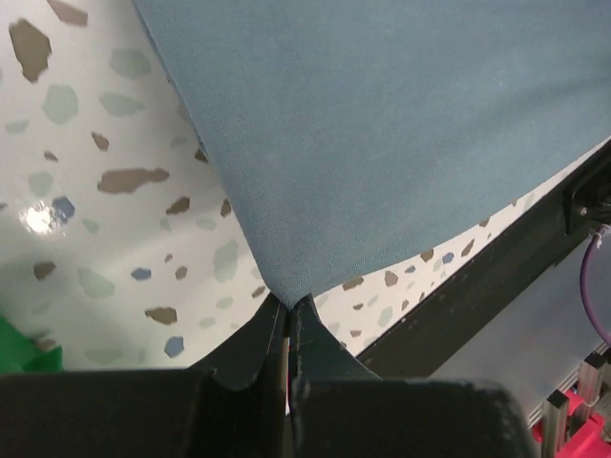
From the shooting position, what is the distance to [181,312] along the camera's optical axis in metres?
0.218

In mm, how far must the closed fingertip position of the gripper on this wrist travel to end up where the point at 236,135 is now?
72

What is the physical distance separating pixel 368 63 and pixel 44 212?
16.8 cm

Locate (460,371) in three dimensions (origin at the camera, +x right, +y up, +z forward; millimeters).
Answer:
(179, -168, 444)

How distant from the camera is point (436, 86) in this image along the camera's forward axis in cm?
21.2

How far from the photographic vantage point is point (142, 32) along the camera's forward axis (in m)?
0.152

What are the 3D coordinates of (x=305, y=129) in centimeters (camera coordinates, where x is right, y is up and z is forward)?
(-0.3, 4.8, 17.5)

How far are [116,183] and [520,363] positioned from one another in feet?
1.894

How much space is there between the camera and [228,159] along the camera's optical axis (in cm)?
15.9

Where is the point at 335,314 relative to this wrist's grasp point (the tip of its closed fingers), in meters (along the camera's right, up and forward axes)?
(0.027, -0.040, 0.142)

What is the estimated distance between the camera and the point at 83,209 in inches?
6.62

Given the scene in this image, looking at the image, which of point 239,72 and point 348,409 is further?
point 239,72

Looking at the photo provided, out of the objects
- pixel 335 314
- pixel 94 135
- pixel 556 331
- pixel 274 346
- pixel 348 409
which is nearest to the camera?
pixel 348 409

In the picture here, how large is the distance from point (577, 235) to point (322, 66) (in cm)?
42.6

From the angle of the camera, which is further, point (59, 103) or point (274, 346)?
point (59, 103)

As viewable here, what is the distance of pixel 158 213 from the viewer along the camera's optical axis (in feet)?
0.613

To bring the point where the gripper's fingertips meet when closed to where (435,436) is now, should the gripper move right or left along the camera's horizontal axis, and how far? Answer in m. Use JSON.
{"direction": "right", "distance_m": 0.018}

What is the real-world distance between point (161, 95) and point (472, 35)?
0.585 feet

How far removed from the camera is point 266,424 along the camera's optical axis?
0.061 meters

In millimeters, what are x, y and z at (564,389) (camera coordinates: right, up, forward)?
(503, -314, 732)

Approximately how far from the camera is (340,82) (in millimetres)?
182

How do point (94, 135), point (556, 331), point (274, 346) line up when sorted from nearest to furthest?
point (274, 346) < point (94, 135) < point (556, 331)

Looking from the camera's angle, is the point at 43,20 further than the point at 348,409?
Yes

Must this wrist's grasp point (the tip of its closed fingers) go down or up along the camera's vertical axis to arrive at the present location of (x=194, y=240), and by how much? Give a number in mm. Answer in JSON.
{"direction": "up", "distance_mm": 20}

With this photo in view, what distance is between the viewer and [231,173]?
0.518ft

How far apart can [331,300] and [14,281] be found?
0.190 m

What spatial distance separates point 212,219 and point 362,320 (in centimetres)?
16.5
